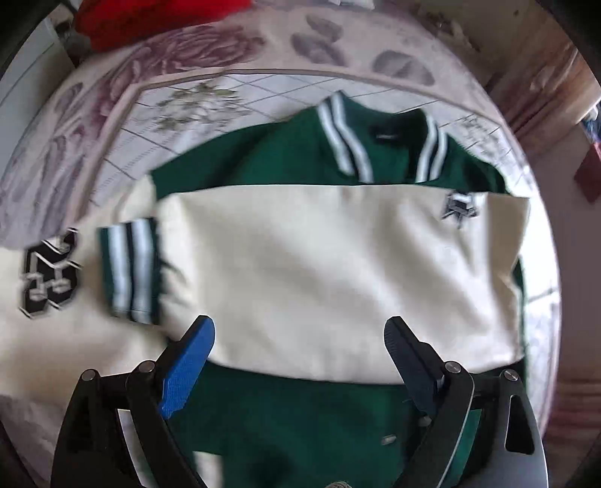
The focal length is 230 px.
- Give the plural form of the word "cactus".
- The plural of "cactus" is "cacti" or "cactuses".
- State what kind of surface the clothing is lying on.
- It is lying on a surface covered with a pale cloth that has a floral and diamond-line pattern.
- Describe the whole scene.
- A green jacket with cream sleeves and white-striped trim is spread out on a floral-patterned cloth, with one sleeve folded across its front. Two dark gripper fingers reach in from the bottom of the view, one showing a blue inner face. Something red sits near the top left, and pinkish fabric hangs at the right.
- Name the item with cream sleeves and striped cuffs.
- A varsity-style jacket.
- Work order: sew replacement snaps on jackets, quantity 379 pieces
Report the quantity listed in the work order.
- 379 pieces
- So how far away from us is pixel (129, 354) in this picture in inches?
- approximately 4.8 inches
